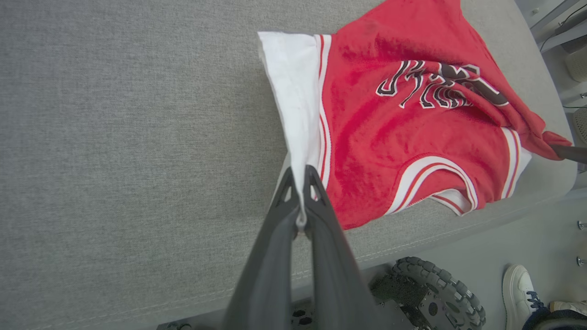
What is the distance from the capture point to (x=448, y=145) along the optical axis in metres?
0.252

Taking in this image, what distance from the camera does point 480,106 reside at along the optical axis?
25.7cm

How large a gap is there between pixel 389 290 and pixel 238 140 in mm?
540

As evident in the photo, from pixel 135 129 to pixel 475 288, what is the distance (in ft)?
3.370

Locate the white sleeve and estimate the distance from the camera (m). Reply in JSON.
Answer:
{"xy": [293, 91], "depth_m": 0.126}

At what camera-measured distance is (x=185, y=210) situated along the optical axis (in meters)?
0.161

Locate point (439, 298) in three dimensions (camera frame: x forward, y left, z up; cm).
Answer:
(44.8, -30.5, -29.5)

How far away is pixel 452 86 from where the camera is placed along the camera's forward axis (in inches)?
9.59

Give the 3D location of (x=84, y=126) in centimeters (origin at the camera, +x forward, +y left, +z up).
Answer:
(14.5, 14.0, 2.0)

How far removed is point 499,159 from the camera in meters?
0.267

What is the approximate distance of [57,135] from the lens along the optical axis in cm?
13.9

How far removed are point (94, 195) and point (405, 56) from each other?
0.965 ft

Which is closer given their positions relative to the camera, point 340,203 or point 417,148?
point 340,203

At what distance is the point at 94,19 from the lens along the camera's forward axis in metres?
0.156

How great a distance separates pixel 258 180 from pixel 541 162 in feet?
1.509

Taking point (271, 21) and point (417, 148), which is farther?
point (417, 148)

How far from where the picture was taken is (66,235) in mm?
135

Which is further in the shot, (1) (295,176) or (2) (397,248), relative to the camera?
(2) (397,248)
